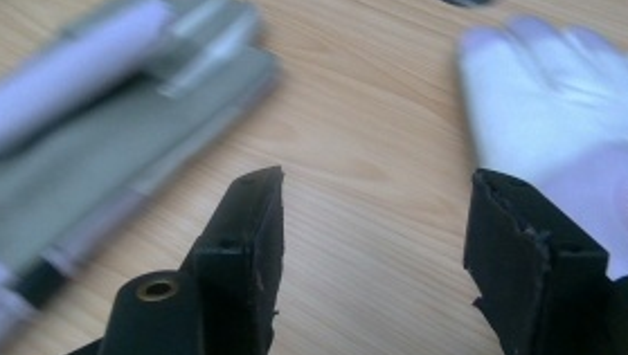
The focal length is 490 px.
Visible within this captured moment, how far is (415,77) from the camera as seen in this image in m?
0.270

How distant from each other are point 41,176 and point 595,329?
200 mm

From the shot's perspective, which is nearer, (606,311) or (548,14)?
(606,311)

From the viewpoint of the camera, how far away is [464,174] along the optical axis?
0.232m

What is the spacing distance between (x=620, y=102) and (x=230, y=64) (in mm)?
180

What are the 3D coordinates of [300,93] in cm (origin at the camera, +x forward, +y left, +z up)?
(26.4, 0.7, 4.5)

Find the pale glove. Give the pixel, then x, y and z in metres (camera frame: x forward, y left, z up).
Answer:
(626, 174), at (0.173, -0.114, 0.001)

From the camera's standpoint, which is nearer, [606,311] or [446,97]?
[606,311]

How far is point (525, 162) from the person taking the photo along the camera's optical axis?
19.1 centimetres

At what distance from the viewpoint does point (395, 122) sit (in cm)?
25.2

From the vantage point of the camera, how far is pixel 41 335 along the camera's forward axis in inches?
7.51

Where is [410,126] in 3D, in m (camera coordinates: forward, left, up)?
(0.250, -0.050, 0.026)

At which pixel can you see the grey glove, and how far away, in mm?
(57, 142), 208 mm

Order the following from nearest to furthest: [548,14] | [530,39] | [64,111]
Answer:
[64,111] < [530,39] < [548,14]

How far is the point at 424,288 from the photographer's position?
0.653 feet

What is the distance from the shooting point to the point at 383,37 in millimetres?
290

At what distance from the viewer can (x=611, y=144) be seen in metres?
0.184

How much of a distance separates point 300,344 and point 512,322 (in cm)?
12.0
